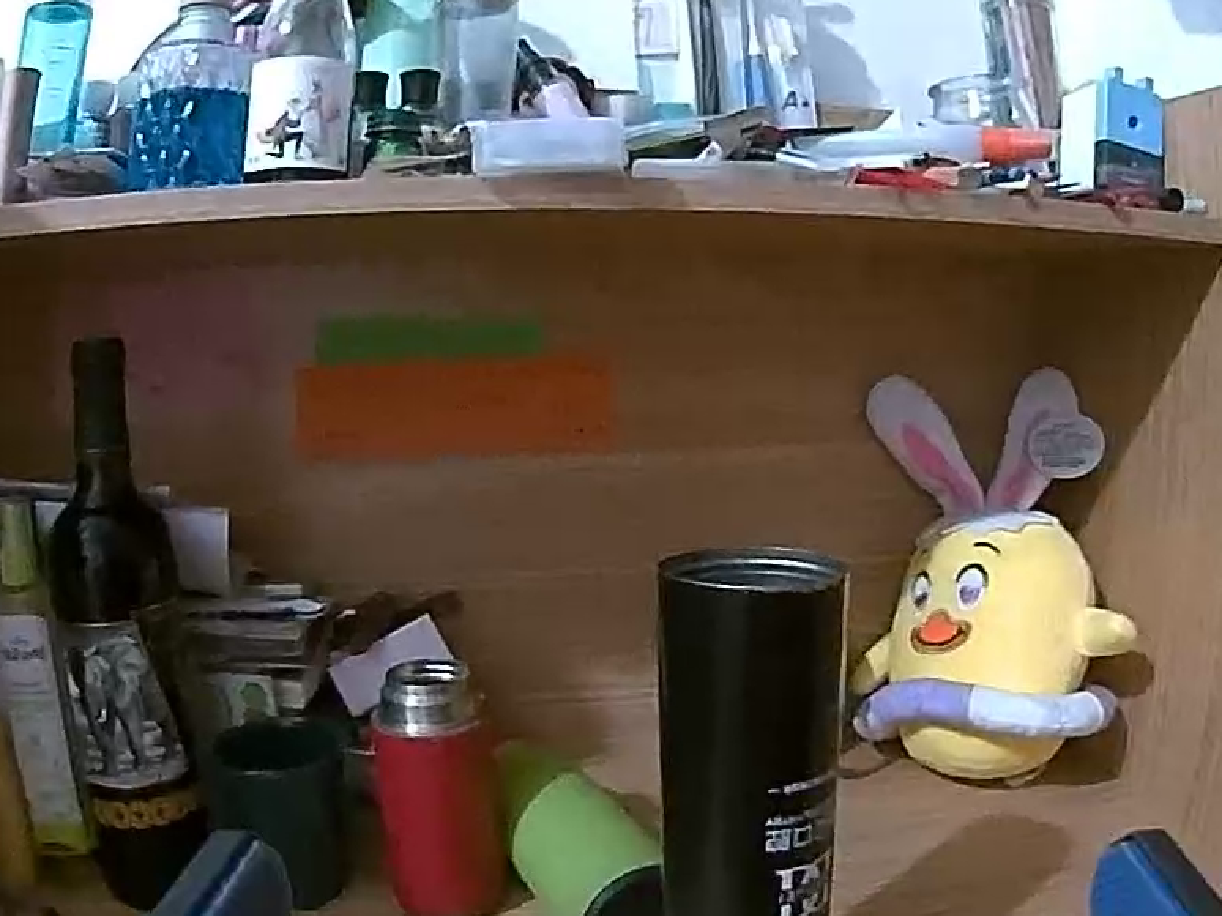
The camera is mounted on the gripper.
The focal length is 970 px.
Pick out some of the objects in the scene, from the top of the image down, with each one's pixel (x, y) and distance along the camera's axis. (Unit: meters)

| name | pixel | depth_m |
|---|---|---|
| dark wine bottle | [112, 580] | 0.411 |
| yellow plush toy | [978, 670] | 0.579 |
| dark green mug | [281, 784] | 0.435 |

